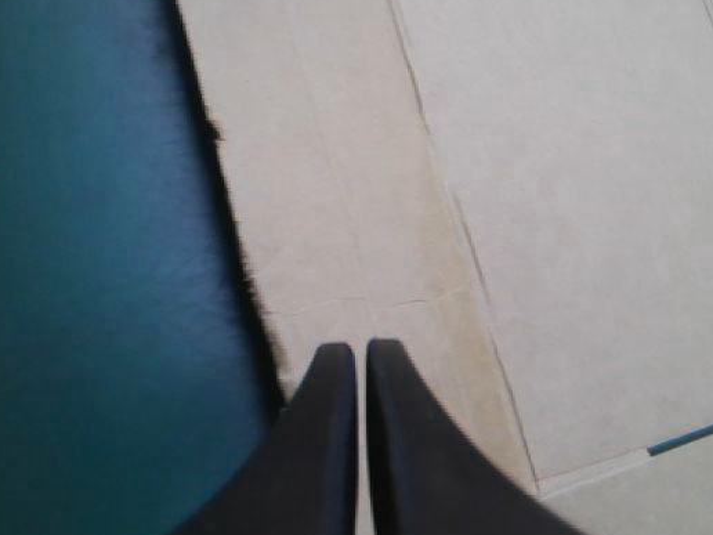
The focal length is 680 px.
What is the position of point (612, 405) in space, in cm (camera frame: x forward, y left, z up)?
(30.1, -11.0, -5.9)

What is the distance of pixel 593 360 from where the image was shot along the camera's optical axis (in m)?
0.303

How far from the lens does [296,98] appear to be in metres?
0.287

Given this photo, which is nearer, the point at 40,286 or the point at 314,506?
the point at 314,506

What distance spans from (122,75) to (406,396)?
226 mm

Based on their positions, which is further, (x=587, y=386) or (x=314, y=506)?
(x=587, y=386)

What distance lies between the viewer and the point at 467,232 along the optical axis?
0.975 ft

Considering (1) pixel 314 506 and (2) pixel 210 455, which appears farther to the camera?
(2) pixel 210 455

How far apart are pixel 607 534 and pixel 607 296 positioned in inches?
3.84

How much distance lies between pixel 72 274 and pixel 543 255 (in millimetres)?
195

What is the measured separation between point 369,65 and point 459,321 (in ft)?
0.390

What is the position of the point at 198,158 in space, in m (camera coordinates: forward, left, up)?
(0.276, 0.064, 0.045)

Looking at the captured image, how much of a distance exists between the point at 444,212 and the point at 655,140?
0.119 metres

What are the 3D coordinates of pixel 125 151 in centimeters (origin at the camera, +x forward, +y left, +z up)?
(26.9, 9.2, 4.6)

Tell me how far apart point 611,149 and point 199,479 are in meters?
0.232

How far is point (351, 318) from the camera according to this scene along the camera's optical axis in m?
0.277

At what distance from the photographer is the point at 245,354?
0.875 feet

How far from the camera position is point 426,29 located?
0.309 meters

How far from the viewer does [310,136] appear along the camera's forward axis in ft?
0.939

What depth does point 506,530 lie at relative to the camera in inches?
2.64

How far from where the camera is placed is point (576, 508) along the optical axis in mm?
289
